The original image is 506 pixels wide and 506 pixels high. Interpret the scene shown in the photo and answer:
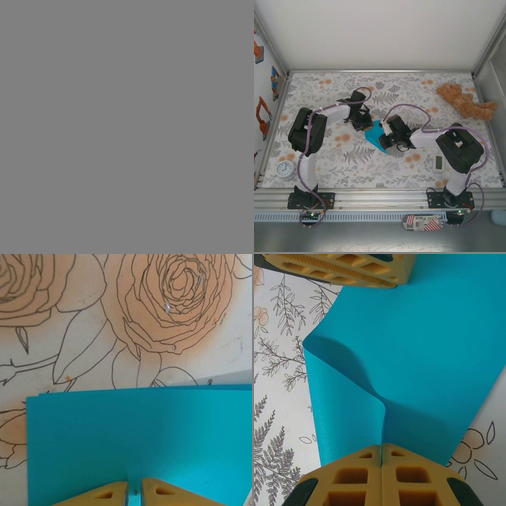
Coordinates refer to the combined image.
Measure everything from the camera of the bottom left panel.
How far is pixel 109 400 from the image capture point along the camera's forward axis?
73 millimetres

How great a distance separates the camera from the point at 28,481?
0.07m

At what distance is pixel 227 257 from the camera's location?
0.07 meters

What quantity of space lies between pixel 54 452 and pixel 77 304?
39mm

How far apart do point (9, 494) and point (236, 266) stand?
0.09 meters

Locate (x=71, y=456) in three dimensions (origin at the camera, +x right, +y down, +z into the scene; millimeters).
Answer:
(-15, 22, 75)

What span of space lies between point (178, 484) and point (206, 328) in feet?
0.19

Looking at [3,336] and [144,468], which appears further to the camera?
[144,468]

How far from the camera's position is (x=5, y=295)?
2.12 inches

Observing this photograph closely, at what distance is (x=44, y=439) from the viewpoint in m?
0.07

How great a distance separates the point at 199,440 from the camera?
0.10m

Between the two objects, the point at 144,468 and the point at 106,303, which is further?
the point at 144,468

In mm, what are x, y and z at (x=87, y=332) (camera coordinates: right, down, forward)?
(-9, -11, 64)

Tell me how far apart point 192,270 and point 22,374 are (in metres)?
0.05

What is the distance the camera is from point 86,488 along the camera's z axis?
8.2 cm

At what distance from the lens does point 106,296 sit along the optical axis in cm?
6.3
